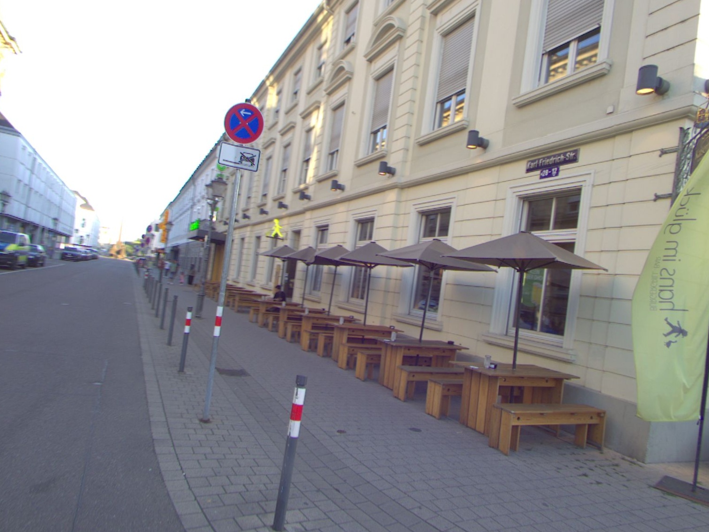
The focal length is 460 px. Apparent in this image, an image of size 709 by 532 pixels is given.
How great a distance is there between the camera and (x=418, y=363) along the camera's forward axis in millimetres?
7947

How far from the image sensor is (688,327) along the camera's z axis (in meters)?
4.64

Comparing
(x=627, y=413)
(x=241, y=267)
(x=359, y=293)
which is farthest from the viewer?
(x=241, y=267)

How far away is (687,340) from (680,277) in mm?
587

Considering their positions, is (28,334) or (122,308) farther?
(122,308)

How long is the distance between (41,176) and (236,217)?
44.0m

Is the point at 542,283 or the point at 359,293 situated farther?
the point at 359,293

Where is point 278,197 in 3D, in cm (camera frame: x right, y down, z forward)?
(-336, -288, 2023)

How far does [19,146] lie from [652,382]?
55.9 m

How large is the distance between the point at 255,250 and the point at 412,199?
14.3m

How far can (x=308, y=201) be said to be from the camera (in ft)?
54.1

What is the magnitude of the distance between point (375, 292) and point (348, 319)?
0.94 metres

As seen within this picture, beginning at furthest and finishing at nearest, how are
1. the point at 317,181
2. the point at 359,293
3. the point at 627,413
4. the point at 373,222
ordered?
1. the point at 317,181
2. the point at 359,293
3. the point at 373,222
4. the point at 627,413

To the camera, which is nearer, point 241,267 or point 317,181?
point 317,181

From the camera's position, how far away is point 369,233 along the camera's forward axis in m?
12.5

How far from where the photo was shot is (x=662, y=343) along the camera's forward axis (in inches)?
180

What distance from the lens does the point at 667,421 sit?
4.51 meters

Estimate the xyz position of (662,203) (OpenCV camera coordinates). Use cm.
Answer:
(365, -71, 574)

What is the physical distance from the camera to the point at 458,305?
28.8ft

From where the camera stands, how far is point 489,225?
830 centimetres

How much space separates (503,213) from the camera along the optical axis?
317 inches

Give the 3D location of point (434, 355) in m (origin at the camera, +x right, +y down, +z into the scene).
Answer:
(1.32, 1.43, 7.75)

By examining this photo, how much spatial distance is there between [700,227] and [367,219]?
8372 mm
